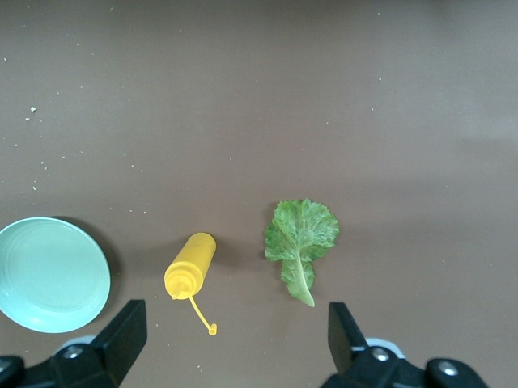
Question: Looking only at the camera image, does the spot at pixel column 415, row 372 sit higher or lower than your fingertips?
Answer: The spot at pixel column 415, row 372 is lower in the camera image.

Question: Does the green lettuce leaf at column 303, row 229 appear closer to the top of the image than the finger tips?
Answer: Yes.

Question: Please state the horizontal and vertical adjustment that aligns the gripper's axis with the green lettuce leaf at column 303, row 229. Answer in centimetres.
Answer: To line the gripper up with the green lettuce leaf at column 303, row 229 in its own frame, it should move 8.1 centimetres to the right and 3.4 centimetres down.

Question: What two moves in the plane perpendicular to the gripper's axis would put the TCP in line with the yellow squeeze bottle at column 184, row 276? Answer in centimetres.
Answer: You'd move 7.8 centimetres to the left and 5.9 centimetres down.

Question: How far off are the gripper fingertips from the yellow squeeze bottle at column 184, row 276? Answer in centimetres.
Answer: The yellow squeeze bottle at column 184, row 276 is 22.1 centimetres away.

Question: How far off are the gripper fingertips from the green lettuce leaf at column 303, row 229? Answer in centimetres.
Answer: The green lettuce leaf at column 303, row 229 is 34.3 centimetres away.

